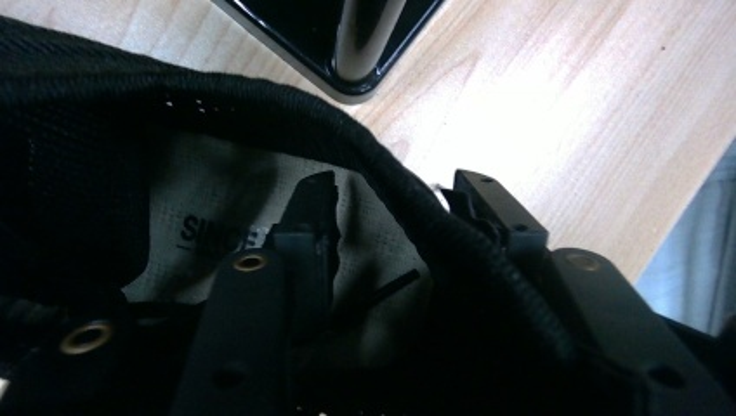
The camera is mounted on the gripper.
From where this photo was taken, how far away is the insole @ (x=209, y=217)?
136 mm
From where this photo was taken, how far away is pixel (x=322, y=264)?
81 mm
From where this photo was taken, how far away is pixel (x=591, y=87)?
169 mm
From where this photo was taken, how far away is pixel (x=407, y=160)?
158 mm
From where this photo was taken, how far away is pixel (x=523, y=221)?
84 mm
